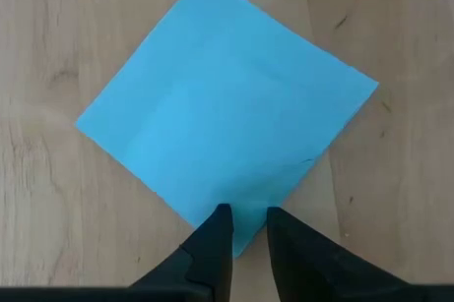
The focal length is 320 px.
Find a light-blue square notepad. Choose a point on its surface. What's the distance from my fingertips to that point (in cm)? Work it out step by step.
Where the fingertips would meet: at (251, 222), depth ≈ 11.0 cm
Light-blue square notepad: at (227, 104), depth ≈ 10.3 cm
Forward = object depth - fingertip depth = 10.3 - 11.0 = -0.7 cm
Right of the fingertips ≈ -0.8 cm
Down from the fingertips ≈ -3.9 cm
Straight-line distance = √(forward² + right² + down²) = √((-0.7)² + (-0.8)² + (-3.9)²) = 4.0 cm
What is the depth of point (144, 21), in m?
0.11
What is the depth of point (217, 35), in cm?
10.5
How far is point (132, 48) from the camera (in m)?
0.11
